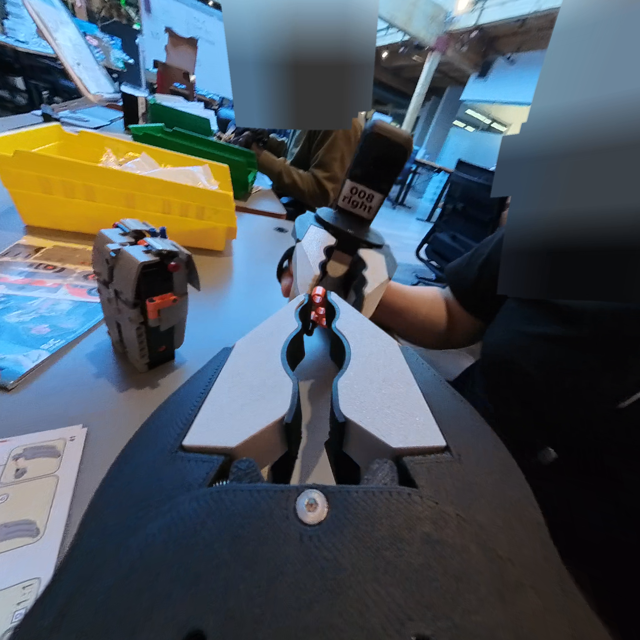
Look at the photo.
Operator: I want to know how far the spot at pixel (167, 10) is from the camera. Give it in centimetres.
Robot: 253.4
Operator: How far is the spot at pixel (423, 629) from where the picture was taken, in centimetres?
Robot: 3.8
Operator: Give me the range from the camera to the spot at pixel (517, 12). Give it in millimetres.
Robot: 3941
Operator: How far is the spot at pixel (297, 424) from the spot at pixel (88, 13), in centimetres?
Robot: 801.3
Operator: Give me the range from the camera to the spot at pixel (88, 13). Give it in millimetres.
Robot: 4631
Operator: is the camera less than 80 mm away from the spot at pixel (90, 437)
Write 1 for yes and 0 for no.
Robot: 0
